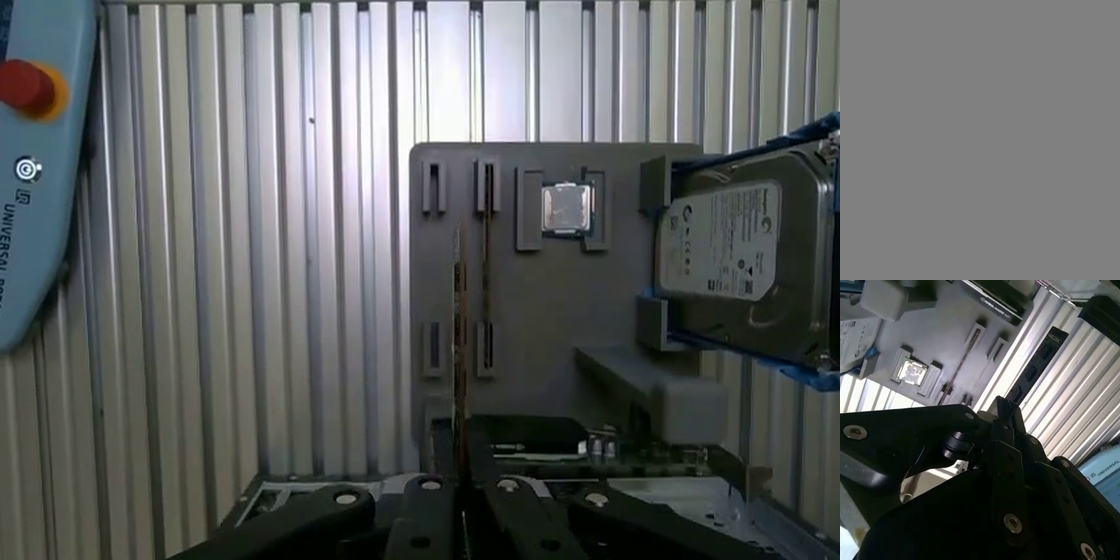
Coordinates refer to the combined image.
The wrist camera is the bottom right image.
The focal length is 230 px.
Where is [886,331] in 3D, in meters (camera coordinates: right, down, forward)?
(-0.129, -0.124, 0.329)

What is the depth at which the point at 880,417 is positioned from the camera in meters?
0.086

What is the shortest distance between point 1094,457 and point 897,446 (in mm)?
400

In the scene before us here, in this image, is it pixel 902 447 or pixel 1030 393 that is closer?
pixel 902 447

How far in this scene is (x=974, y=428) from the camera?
0.351 ft

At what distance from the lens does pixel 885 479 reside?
0.068 metres

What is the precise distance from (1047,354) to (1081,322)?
0.767ft

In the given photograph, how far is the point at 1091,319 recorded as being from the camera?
19.0 cm

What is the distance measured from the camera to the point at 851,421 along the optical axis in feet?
0.257

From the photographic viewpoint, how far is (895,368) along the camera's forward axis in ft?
1.133

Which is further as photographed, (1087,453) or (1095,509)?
(1087,453)

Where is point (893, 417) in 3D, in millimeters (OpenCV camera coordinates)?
(-32, -1, 89)

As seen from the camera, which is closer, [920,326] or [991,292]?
[991,292]

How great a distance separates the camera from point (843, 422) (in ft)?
0.251

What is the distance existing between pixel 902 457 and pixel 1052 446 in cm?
38.0

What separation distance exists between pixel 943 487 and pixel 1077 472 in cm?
6.6

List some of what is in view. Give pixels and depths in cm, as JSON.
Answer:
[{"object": "ram", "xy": [1035, 367], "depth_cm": 13.7}, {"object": "processor", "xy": [911, 373], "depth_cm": 34.8}]

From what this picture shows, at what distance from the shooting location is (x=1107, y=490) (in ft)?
1.386
